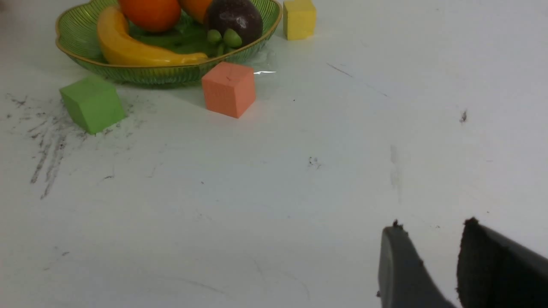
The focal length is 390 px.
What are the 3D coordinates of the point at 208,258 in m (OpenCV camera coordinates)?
(-0.048, 0.063, 0.254)

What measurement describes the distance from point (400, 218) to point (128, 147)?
0.231 meters

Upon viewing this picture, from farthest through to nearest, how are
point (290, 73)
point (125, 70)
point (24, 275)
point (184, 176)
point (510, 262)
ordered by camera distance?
point (290, 73) > point (125, 70) > point (184, 176) > point (24, 275) > point (510, 262)

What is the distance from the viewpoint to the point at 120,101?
0.388 metres

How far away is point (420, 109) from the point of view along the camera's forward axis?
0.370 meters

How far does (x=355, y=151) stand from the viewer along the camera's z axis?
328 mm

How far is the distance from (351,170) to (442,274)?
0.341ft

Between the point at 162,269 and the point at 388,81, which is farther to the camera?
the point at 388,81

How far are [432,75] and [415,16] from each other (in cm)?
15.0

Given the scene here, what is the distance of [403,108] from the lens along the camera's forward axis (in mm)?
372

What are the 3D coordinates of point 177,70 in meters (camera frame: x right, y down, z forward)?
(-0.099, -0.086, 0.371)

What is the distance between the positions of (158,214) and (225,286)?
7.9cm

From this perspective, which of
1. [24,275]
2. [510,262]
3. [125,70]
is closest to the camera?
[510,262]

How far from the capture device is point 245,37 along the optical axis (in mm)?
406

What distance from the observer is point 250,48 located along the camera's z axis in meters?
0.397

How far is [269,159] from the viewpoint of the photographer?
12.69 inches

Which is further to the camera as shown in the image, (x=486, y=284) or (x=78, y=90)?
(x=78, y=90)

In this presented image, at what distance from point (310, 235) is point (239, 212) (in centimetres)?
5.4

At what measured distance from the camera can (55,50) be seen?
469 mm

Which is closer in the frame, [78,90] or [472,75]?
[78,90]

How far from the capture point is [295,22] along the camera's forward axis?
46.5cm

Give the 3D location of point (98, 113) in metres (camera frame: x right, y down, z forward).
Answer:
(-0.161, -0.042, 0.343)
